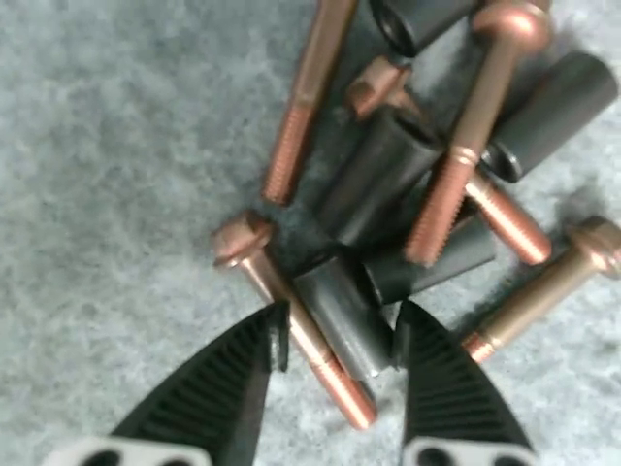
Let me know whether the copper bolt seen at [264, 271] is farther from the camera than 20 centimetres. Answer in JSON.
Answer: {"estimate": false}
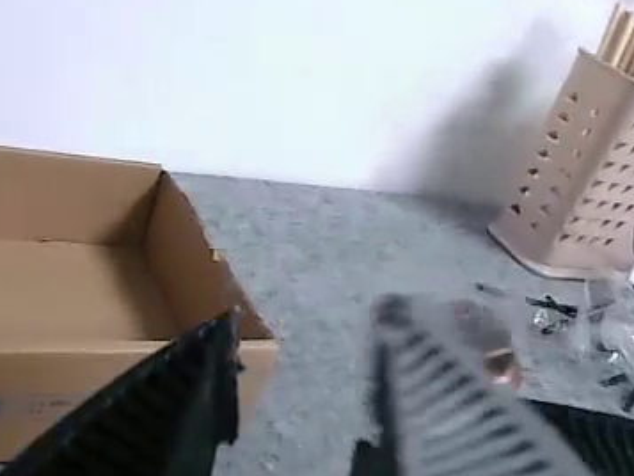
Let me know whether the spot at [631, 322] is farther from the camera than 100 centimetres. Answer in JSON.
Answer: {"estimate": false}
